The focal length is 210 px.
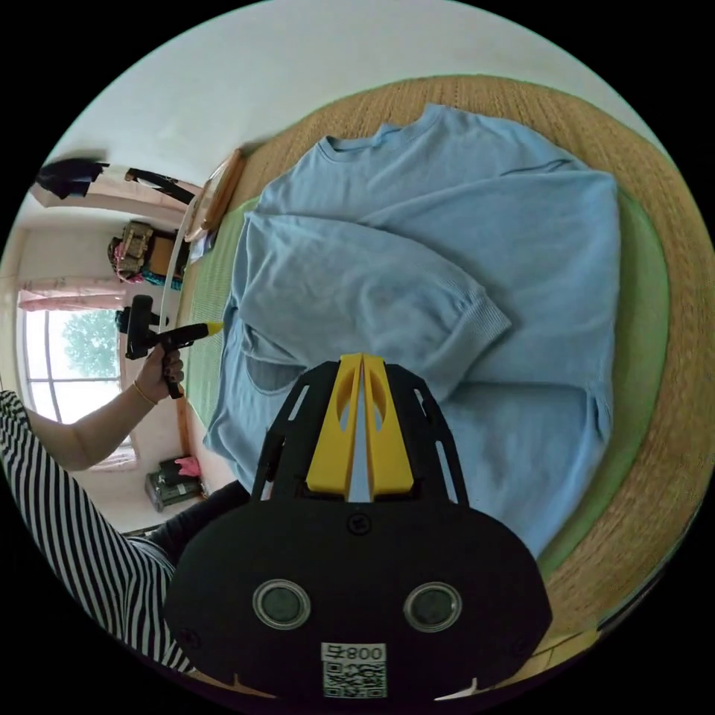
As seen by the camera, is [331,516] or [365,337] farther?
[365,337]

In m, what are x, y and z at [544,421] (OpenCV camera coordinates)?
(0.155, 0.047, 0.132)

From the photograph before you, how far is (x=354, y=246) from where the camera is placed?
0.217m

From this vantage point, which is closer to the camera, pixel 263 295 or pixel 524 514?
pixel 524 514

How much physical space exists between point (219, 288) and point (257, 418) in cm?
35.5

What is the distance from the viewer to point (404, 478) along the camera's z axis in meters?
0.062

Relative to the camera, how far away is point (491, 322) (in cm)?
15.1

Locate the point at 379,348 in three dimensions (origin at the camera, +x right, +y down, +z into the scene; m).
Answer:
(0.019, -0.016, 0.205)

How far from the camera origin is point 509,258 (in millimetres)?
141

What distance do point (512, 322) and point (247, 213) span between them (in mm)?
508

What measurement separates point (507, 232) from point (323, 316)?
0.213 metres

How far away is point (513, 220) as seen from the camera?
0.133 m

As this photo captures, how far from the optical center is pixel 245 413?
1.170 feet

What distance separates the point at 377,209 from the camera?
207mm

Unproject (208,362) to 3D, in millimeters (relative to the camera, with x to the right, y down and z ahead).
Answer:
(-400, -6, 472)

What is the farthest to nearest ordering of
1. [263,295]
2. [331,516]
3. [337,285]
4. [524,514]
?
[263,295], [337,285], [524,514], [331,516]

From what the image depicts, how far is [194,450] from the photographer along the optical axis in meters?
2.512

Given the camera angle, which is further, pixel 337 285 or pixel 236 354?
pixel 236 354

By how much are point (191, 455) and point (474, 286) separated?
4134mm

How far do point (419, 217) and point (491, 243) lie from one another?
7.7cm

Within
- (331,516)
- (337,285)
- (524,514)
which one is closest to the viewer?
(331,516)

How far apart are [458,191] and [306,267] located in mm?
203

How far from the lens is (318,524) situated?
0.044 metres
